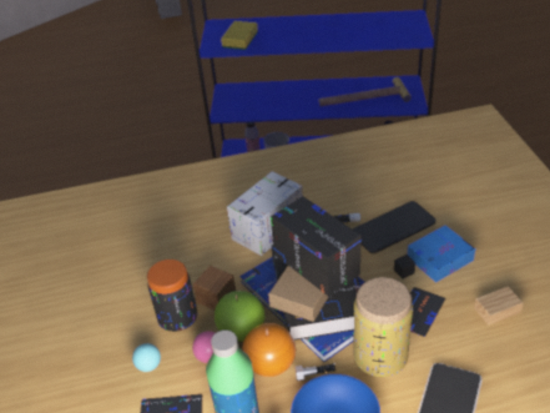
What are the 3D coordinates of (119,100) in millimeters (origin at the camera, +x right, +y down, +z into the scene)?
(-606, -411, 2760)

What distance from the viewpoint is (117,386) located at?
0.999 meters

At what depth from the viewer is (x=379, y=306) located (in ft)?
2.970

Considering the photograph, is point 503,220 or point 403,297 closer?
point 403,297

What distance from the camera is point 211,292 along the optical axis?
106.3cm

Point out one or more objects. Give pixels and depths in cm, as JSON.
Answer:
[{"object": "bottle", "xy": [232, 387], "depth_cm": 84.4}, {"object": "jar", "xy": [382, 327], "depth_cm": 90.2}, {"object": "phone", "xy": [394, 226], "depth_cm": 119.5}, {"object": "box", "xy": [316, 245], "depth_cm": 96.6}]

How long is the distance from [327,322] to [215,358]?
22.5 centimetres

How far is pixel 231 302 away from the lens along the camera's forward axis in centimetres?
101.2

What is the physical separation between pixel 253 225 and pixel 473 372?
0.409 meters

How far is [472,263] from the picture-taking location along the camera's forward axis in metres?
1.127

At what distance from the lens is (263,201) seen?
3.817ft

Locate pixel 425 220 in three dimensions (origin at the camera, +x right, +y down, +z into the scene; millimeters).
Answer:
(260, 24, 1201)

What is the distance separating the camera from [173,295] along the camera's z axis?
1010 mm

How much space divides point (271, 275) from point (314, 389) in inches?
9.14

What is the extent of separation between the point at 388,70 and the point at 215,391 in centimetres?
215.0

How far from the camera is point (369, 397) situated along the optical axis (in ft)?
3.032
